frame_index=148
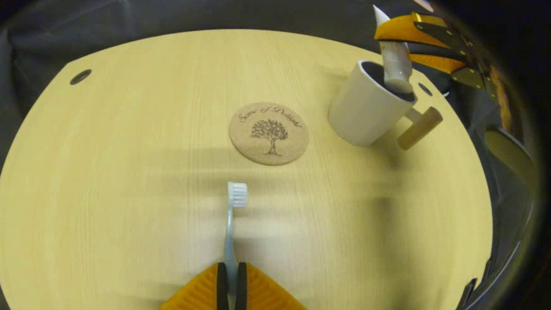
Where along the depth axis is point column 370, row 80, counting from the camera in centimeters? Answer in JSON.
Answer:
{"answer_cm": 14.4}
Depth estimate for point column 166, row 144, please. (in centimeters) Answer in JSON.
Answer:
{"answer_cm": 16.3}
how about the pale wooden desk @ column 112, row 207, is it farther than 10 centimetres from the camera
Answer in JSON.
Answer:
{"answer": true}
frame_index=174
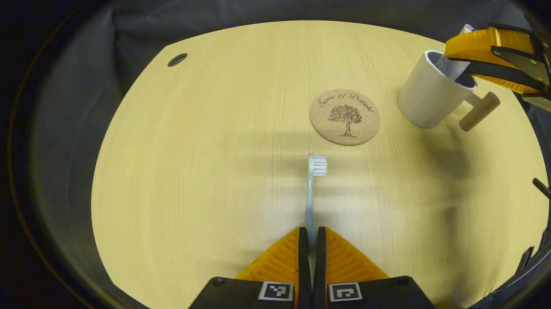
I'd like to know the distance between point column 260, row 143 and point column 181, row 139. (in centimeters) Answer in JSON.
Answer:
{"answer_cm": 10.9}
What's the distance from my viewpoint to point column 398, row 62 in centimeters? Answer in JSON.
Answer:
{"answer_cm": 22.5}
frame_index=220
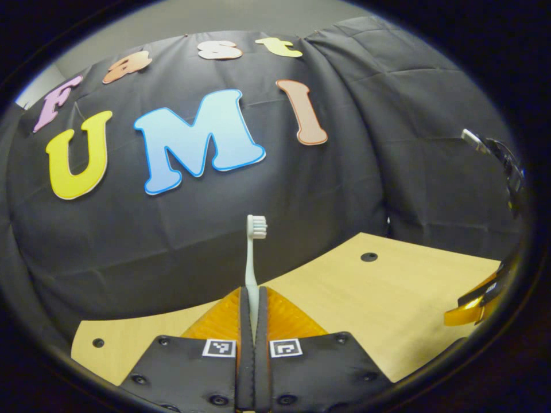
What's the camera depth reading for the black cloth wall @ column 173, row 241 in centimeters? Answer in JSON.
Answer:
{"answer_cm": 47.9}
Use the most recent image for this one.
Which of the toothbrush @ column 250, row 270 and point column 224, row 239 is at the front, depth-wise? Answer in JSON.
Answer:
{"answer": "toothbrush @ column 250, row 270"}
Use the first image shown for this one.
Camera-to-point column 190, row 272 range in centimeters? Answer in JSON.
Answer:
{"answer_cm": 12.2}
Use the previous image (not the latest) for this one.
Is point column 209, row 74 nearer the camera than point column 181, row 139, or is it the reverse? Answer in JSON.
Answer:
{"answer": "point column 181, row 139"}
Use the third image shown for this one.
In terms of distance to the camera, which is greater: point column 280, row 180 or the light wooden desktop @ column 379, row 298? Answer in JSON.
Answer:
{"answer": "point column 280, row 180"}
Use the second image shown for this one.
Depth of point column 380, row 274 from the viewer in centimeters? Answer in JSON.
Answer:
{"answer_cm": 6.5}
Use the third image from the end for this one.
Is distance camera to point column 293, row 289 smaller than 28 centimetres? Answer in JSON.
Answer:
{"answer": true}
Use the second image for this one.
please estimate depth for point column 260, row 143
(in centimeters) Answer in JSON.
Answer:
{"answer_cm": 20.2}
